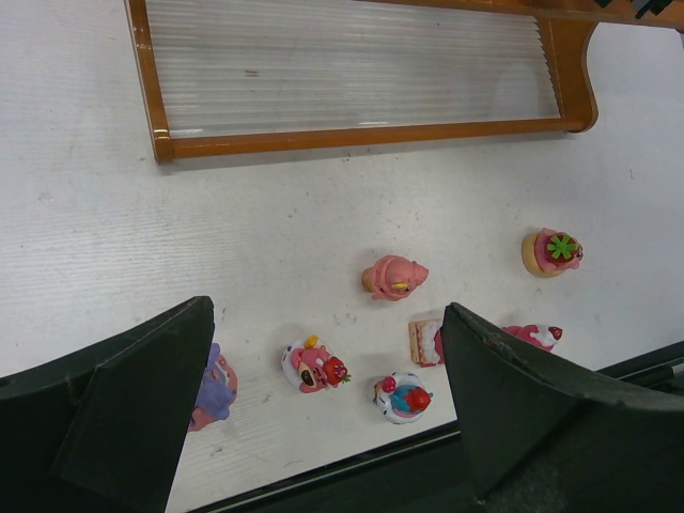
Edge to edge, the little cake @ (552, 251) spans 5.8 cm.
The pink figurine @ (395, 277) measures 4.4 cm across.
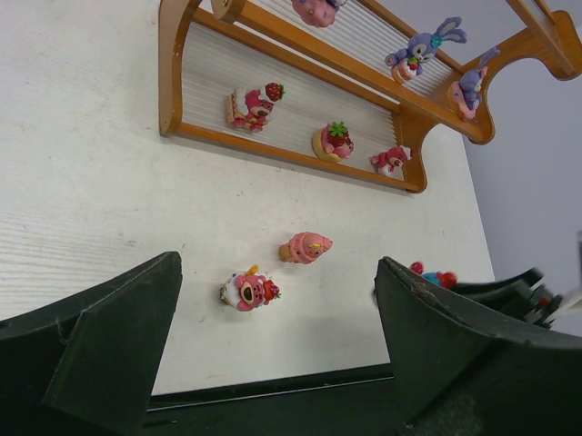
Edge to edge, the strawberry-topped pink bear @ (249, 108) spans 5.8 cm.
